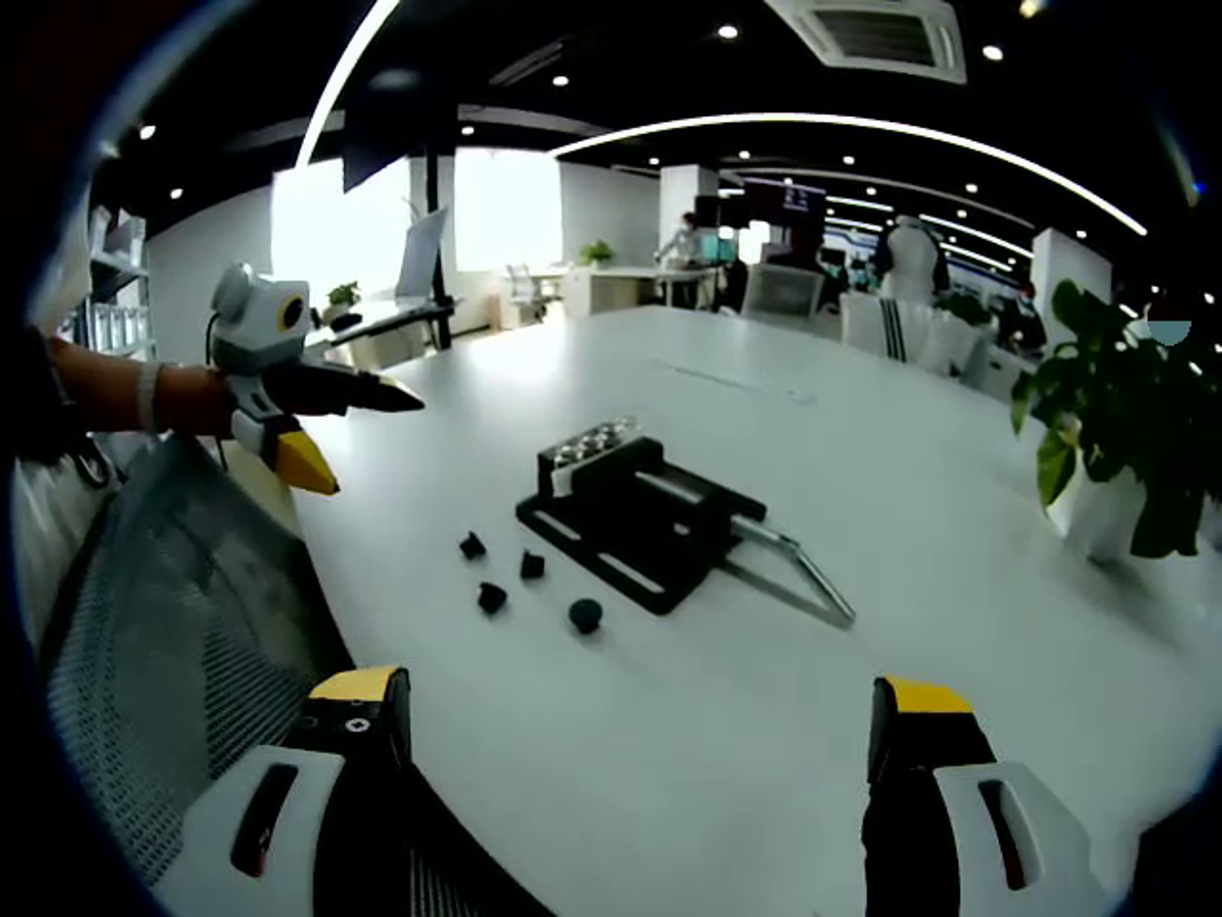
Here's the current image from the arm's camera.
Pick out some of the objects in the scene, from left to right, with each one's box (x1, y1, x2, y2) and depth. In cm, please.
- white office desk: [296, 308, 1222, 917]; 15.7 cm
- green potted plant: [323, 281, 361, 325]; 244.0 cm
- computer monitor: [395, 208, 449, 300]; 82.2 cm
- small black plastic part: [477, 583, 508, 615]; 22.7 cm
- small black plastic part: [519, 550, 544, 581]; 25.2 cm
- white office desk: [561, 266, 710, 317]; 380.3 cm
- small black plastic part: [569, 598, 603, 636]; 21.7 cm
- green potted plant: [580, 239, 615, 267]; 416.5 cm

